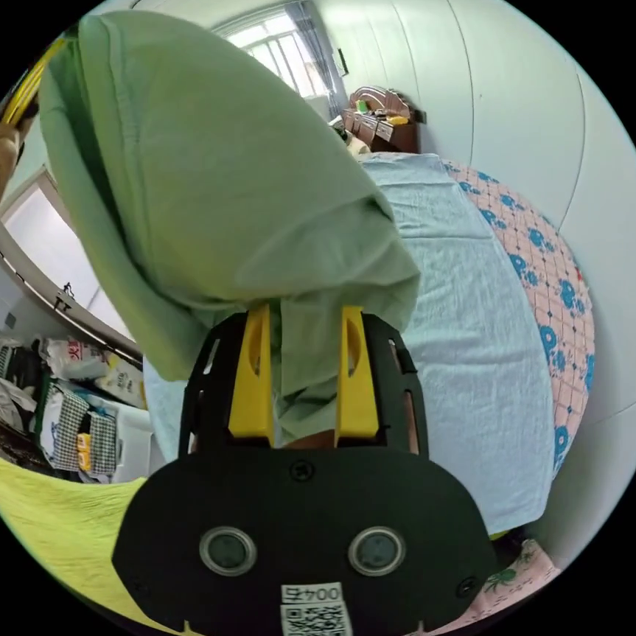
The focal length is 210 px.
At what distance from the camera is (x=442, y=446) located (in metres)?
0.296

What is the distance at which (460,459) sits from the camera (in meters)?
0.272

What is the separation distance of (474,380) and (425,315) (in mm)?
177

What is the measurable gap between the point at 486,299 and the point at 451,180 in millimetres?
659

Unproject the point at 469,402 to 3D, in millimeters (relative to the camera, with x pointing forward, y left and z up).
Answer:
(321, -293, -160)

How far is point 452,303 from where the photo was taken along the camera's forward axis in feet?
1.416

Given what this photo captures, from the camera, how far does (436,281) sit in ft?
1.547

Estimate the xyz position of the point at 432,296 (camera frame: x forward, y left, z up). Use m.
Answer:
(0.454, -0.274, 0.050)

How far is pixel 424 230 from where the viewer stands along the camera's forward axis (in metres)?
0.571

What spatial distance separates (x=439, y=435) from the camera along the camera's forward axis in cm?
30.8

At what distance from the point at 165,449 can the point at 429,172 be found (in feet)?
4.739

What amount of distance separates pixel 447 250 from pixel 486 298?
0.178 meters

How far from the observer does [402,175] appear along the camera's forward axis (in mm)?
783

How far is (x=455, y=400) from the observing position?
331mm

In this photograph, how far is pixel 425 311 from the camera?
1.443 ft

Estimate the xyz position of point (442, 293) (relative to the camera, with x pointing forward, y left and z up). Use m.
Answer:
(0.452, -0.302, 0.058)
